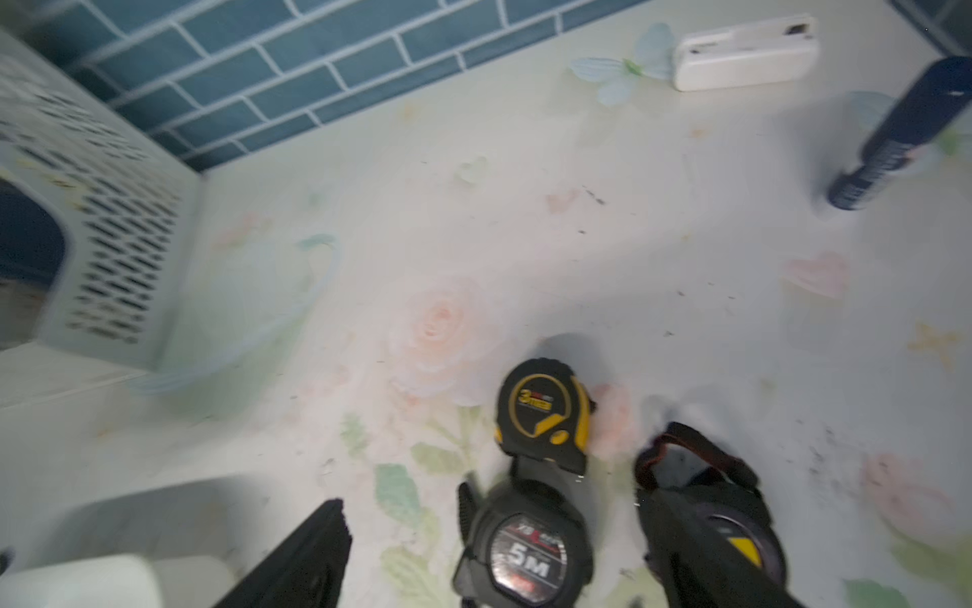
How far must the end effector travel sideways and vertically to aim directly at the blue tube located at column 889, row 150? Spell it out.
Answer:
right: twenty-three centimetres, up: eight centimetres
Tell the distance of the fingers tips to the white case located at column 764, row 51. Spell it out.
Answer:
thirty-nine centimetres
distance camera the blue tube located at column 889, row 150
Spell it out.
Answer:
twenty centimetres
